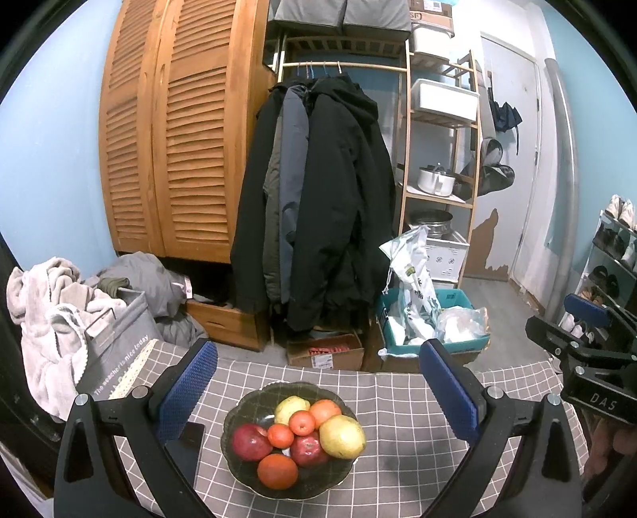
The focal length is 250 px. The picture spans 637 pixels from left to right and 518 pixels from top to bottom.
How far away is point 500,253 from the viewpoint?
157.6cm

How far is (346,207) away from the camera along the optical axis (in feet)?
2.047

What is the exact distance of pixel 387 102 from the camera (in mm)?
886

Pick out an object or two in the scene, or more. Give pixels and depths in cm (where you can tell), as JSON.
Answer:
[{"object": "teal bin", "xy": [434, 318], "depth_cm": 68.5}, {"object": "shoe rack", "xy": [613, 254]}, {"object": "laundry basket", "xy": [115, 339], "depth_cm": 41.1}, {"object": "grey checked tablecloth", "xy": [398, 399], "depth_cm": 44.3}, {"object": "cardboard box", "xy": [327, 352]}, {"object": "dark scalloped bowl", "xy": [238, 418], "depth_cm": 38.5}]

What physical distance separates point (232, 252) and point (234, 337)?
1.434 ft

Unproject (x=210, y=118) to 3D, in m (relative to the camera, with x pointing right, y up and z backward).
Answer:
(-0.324, 0.460, -0.593)

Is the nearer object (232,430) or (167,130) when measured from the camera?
(232,430)

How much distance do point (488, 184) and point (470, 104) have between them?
0.340m

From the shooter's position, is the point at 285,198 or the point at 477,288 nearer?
the point at 285,198

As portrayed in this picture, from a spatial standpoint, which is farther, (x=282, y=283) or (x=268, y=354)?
(x=268, y=354)

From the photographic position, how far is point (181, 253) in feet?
2.732

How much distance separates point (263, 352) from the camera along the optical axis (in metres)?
1.016

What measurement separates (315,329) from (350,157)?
0.683 metres

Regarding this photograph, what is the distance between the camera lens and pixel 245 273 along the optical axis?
2.364 ft

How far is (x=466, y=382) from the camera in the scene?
7.0 centimetres

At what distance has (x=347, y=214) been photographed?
62.9cm

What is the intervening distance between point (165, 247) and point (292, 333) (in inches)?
24.68

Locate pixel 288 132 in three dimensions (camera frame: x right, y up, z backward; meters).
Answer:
(-0.076, 0.366, -0.582)
